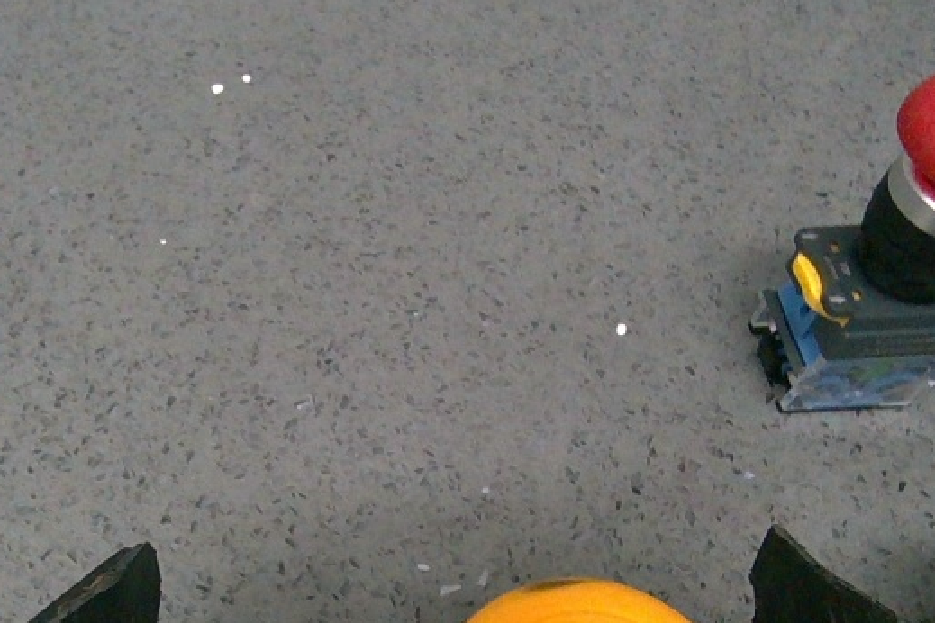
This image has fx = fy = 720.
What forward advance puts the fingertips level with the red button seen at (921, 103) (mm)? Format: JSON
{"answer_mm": 66}
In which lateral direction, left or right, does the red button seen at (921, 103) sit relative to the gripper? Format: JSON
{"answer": "right"}
